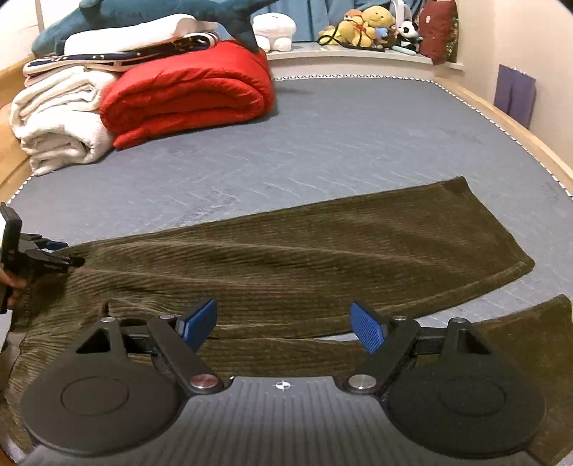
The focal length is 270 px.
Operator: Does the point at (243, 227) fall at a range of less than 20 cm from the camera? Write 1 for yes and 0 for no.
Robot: 0
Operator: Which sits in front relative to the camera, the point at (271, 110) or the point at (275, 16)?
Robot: point at (271, 110)
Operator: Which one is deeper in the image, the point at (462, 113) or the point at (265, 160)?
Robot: point at (462, 113)
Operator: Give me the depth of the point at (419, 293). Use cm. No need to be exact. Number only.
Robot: 32
